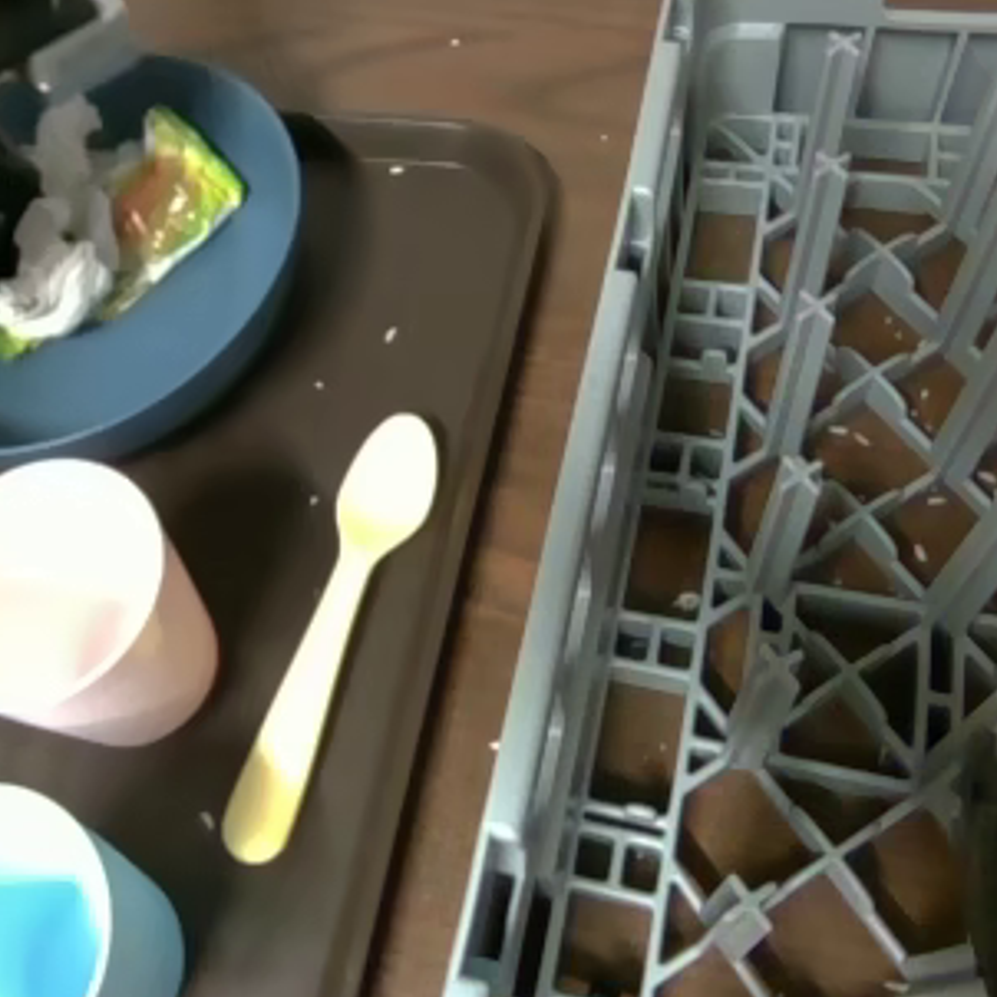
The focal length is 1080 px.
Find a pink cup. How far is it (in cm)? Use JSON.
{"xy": [57, 612], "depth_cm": 34.3}
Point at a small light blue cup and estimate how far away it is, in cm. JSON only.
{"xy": [41, 975], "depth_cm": 32.8}
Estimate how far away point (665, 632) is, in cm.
33.9
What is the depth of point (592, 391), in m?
0.29
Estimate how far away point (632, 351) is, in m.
0.32
